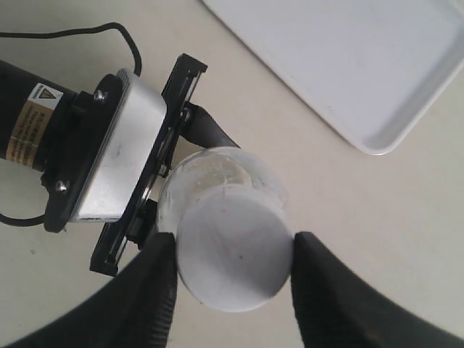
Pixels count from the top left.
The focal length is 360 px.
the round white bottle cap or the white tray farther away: the white tray
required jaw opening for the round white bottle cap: 34 millimetres
